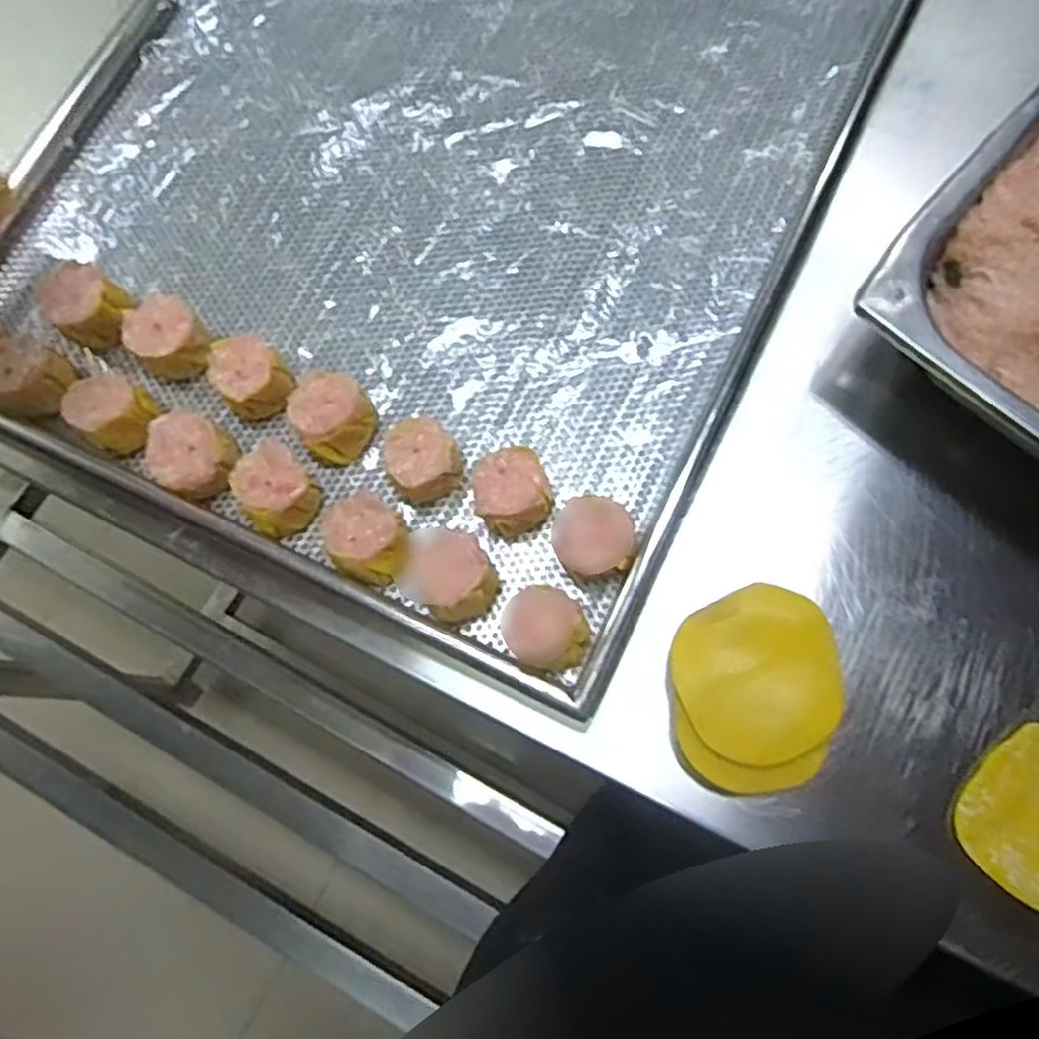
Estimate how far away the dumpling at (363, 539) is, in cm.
39.1
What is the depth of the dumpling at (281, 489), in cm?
39.8
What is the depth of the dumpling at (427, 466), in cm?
40.2
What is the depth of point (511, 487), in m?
0.38
